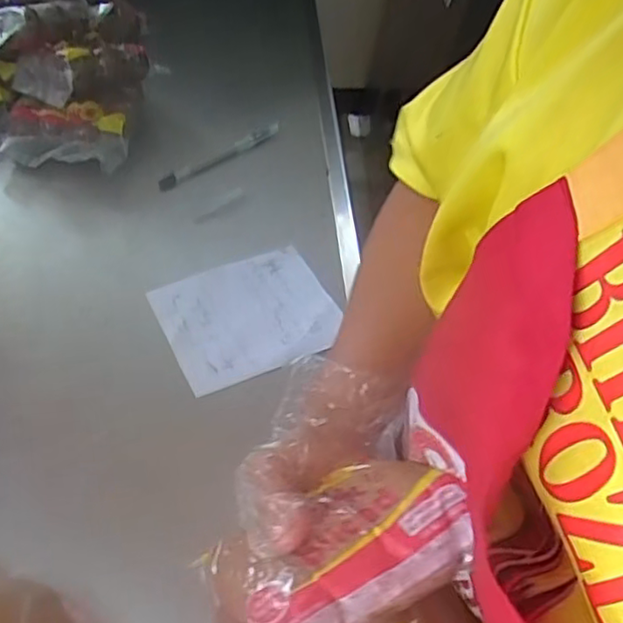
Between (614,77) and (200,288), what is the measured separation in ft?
1.152

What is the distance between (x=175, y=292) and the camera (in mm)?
507

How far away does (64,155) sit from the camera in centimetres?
57.0

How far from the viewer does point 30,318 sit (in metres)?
0.480

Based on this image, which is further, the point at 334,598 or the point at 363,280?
the point at 363,280

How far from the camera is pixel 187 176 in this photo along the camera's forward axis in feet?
1.963

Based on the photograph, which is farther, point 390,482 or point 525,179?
point 390,482

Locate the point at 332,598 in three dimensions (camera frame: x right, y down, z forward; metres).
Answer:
(0.008, 0.124, 0.271)

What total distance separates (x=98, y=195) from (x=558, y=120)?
1.409ft

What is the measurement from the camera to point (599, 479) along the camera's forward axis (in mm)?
204

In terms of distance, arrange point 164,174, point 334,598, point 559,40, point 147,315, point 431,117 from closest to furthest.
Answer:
1. point 559,40
2. point 334,598
3. point 431,117
4. point 147,315
5. point 164,174

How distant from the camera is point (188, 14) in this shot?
0.996 meters

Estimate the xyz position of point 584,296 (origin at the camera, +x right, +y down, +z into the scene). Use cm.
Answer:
(8.6, -0.4, 21.8)

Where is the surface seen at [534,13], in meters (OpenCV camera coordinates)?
(0.082, -0.112, 0.260)

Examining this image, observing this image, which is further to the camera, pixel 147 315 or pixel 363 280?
pixel 147 315

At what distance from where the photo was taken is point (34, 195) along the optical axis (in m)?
0.556

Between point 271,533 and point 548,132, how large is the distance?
20.2 centimetres

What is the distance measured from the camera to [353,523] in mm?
299

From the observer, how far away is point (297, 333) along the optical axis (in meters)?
0.497

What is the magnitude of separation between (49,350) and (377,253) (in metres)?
0.259

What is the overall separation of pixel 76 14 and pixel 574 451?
62.1cm

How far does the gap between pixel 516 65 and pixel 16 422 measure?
1.223 ft

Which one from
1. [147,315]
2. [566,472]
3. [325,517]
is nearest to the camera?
[566,472]
